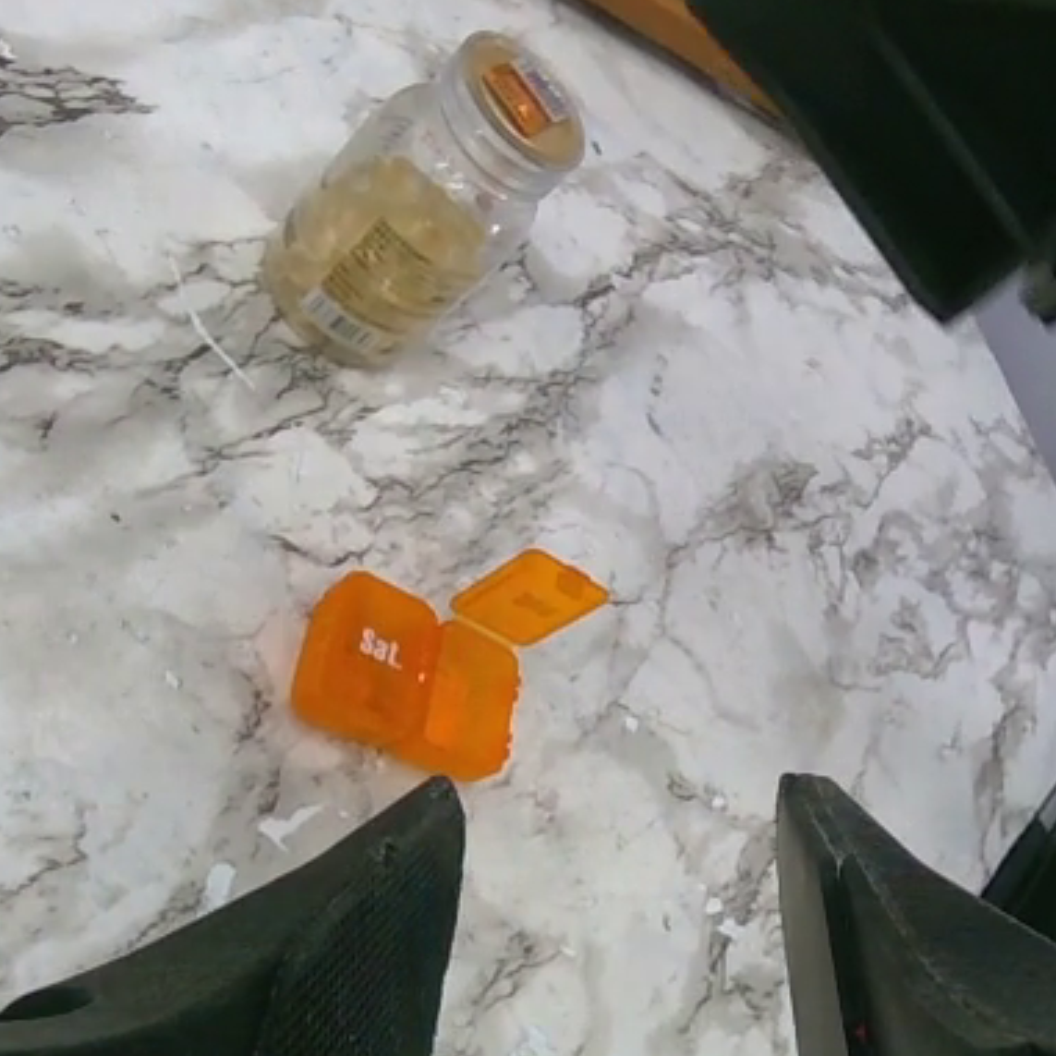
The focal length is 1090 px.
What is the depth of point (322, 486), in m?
0.306
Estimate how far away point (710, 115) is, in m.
0.551
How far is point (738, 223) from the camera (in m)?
0.536
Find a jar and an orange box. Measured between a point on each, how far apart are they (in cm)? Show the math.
Jar: pixel (425, 203), depth ≈ 27.8 cm
Orange box: pixel (406, 683), depth ≈ 27.8 cm
Gap across the image ≈ 12.3 cm
Depth gap = 27.8 − 27.8 = 0.0 cm
Total distance = √(gap across the image² + depth gap²) = √(12.3² + 0.0²) = 12.3 cm
